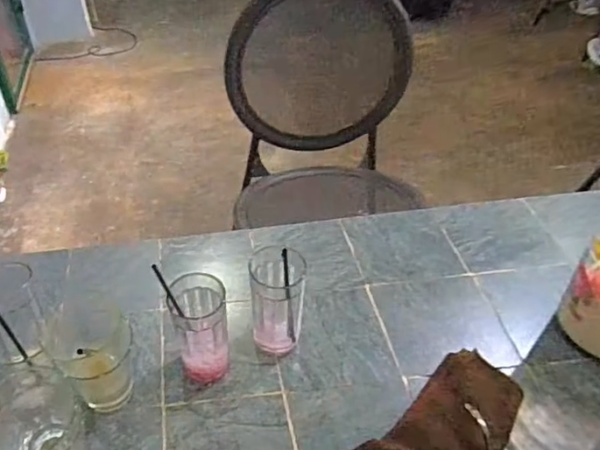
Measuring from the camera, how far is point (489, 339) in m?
0.75

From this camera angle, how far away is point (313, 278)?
811 millimetres

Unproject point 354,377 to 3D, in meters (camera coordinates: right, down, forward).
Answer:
(0.061, 0.189, 0.694)

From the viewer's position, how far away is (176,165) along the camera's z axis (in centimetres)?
270.8

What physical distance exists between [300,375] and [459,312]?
0.24 meters

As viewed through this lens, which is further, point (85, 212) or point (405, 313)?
point (85, 212)

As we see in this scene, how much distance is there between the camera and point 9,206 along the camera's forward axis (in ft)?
8.03

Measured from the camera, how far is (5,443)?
51.2cm

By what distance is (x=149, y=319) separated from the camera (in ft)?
2.42

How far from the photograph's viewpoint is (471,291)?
81.1cm

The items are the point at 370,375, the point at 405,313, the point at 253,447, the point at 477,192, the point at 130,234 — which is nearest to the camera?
the point at 253,447

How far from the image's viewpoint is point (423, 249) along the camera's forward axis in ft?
2.84

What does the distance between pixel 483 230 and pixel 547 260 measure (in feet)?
0.32

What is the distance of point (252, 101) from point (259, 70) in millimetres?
76

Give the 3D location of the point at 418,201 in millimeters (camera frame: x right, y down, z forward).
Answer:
(244, -54, 1226)

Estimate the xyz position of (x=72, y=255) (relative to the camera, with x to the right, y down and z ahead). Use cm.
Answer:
(-38.1, 5.1, 82.5)

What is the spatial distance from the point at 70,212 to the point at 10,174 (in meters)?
0.47

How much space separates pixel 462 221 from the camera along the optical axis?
36.26 inches

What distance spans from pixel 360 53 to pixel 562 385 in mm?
815

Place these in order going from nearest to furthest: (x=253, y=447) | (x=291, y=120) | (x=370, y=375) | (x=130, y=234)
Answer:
1. (x=253, y=447)
2. (x=370, y=375)
3. (x=291, y=120)
4. (x=130, y=234)

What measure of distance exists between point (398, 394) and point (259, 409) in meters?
0.17

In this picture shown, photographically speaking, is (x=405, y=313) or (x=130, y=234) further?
(x=130, y=234)

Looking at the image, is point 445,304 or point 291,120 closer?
point 445,304
